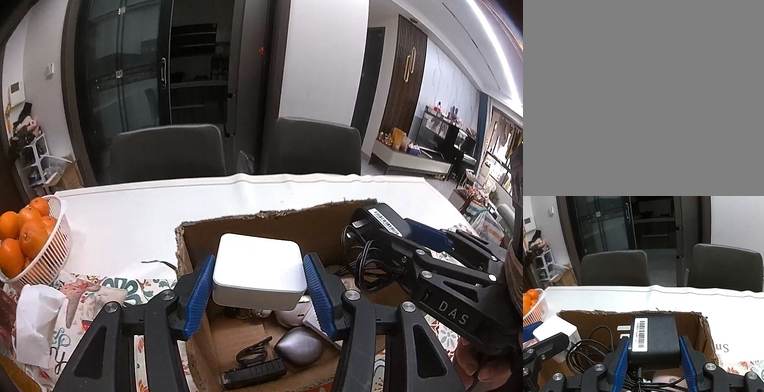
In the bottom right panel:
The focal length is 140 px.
the black power adapter @ (654, 342) depth (from camera) = 10.7 cm.
the surface at (693, 355) depth (from camera) = 8.3 cm.
the surface at (656, 244) depth (from camera) = 313.0 cm.
